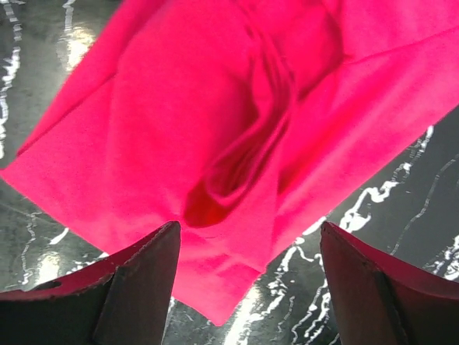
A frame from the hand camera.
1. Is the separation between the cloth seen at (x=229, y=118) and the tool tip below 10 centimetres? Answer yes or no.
Yes
